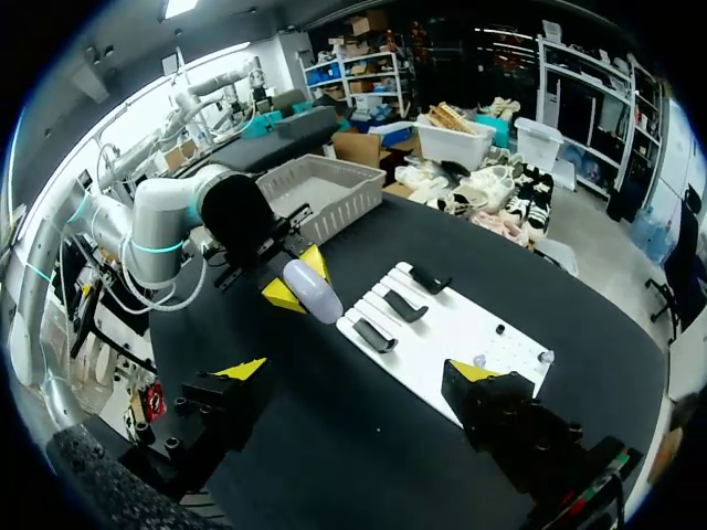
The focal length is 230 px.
<question>Farther one, point (512,176) or point (396,103)? Reply in plain English.</question>
<answer>Between point (396,103) and point (512,176), the one that lies farther from the camera is point (396,103).</answer>
<question>Which of the two, point (348,112) or point (221,364), is further from the camera? Reply in plain English.</question>
<answer>For point (348,112) versus point (221,364), the deeper object is point (348,112).</answer>
<question>Of point (173,176) and point (377,86), which sits deeper in the scene? Reply in plain English.</question>
<answer>Of point (173,176) and point (377,86), the one with the larger depth is point (377,86).</answer>
